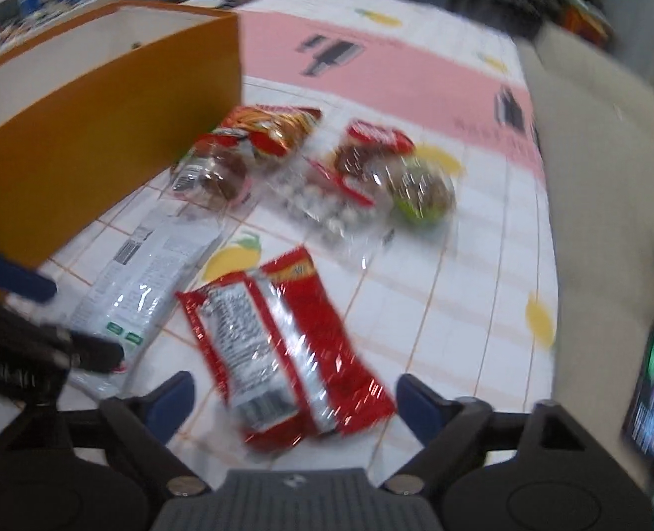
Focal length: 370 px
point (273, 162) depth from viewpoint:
27.2cm
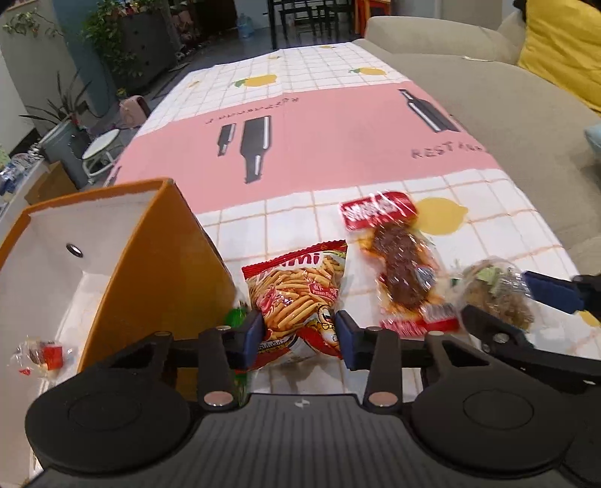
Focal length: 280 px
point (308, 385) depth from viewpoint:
17.3cm
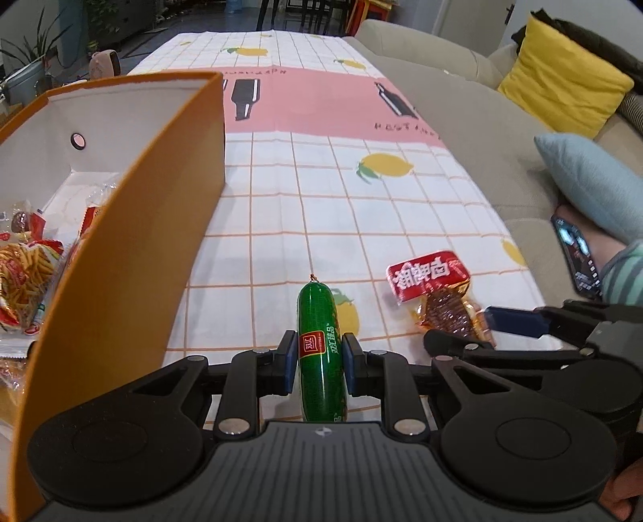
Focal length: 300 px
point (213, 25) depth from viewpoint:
242.0cm
